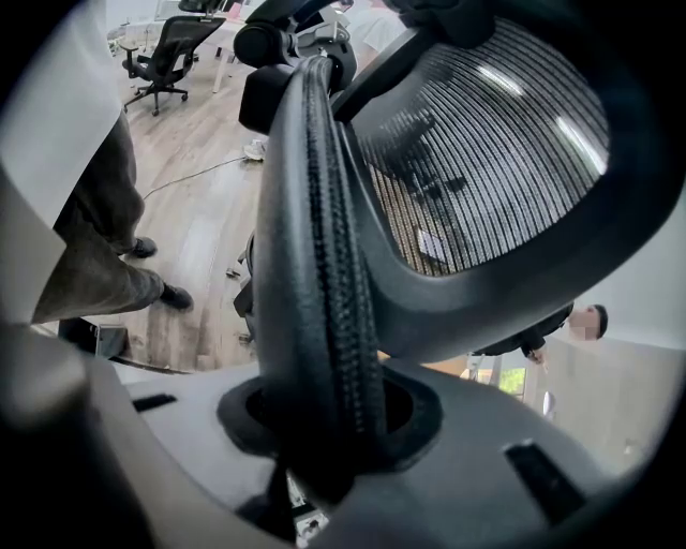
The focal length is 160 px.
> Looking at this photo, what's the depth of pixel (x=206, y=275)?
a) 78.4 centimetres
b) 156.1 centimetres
a
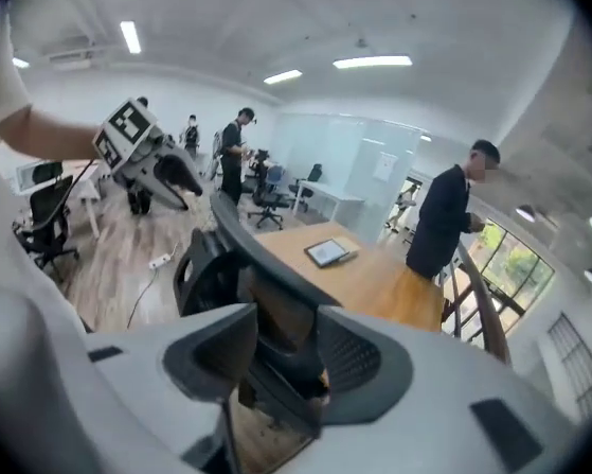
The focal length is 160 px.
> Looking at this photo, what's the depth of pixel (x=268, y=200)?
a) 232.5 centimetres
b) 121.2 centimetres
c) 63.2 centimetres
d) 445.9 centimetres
a
